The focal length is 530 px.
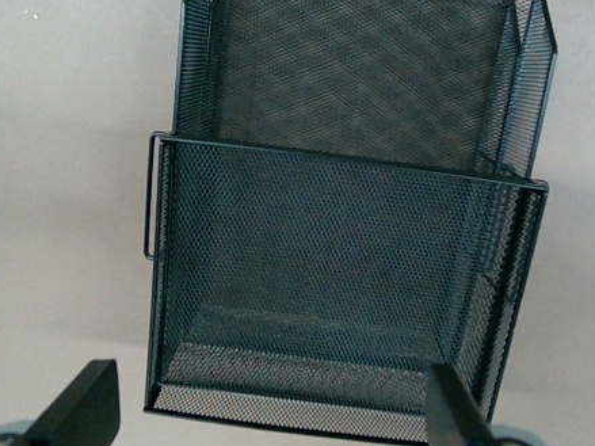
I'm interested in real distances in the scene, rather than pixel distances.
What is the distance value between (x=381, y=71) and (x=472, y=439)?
0.379m

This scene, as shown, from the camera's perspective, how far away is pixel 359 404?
395mm

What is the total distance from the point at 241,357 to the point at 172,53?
0.266m

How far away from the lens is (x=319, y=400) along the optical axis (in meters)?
0.387

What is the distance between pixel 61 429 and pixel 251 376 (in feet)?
0.959

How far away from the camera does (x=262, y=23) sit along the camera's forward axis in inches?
17.36

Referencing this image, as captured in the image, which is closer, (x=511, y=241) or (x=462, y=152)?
(x=511, y=241)

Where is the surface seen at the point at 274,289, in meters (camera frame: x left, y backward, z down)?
(0.021, -0.501, 0.062)

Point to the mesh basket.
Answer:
(343, 251)

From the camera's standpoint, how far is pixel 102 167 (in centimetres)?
48.8

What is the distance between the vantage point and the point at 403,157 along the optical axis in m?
0.471

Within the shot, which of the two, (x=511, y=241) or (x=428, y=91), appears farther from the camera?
(x=428, y=91)

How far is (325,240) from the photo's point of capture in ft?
1.590

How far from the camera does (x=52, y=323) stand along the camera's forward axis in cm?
53.9

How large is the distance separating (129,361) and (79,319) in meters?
0.066

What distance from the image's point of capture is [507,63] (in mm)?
418

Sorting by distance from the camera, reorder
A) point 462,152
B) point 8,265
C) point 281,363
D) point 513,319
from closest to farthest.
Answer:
point 513,319 → point 281,363 → point 462,152 → point 8,265

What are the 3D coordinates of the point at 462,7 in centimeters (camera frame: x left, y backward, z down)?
(-14.1, -42.9, -18.3)
